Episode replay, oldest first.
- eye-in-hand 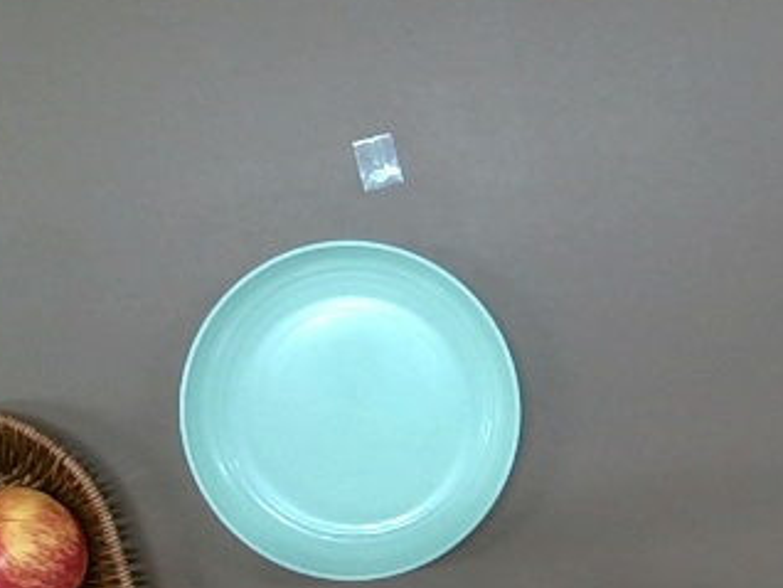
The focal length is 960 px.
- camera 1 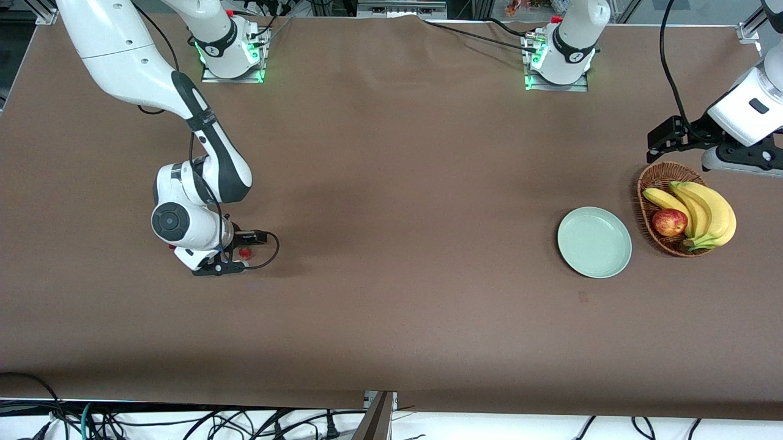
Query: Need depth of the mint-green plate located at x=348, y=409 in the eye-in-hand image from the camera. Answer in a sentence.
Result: It's about 57.0 centimeters away.
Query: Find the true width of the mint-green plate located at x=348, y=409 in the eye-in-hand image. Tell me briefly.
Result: Just about 19.8 centimeters.
